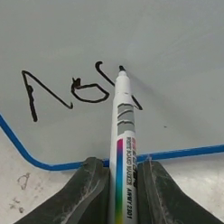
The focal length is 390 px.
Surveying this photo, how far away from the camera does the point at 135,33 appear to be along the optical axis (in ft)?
0.683

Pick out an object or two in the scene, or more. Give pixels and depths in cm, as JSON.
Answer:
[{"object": "white marker", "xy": [124, 139], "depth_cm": 15.7}]

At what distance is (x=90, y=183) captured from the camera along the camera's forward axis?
11.2 centimetres

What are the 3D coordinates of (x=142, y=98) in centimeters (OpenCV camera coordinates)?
(1.9, -0.8, 23.5)

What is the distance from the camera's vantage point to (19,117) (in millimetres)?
261

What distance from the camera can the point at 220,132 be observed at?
9.22 inches

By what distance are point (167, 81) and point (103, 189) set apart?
0.124m

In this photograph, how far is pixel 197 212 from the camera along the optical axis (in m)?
0.089

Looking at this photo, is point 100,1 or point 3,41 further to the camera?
point 3,41

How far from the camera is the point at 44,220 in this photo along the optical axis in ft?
0.279

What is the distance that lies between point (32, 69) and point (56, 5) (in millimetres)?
45

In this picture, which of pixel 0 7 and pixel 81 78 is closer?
pixel 0 7

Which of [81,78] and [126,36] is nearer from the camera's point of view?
[126,36]

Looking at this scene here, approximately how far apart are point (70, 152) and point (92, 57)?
0.080 metres

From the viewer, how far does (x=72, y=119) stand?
25.5 cm

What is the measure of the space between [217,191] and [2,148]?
0.194 metres

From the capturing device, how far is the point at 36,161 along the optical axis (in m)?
0.286

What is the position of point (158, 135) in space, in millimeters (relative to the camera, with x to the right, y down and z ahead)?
(30, 15, 249)
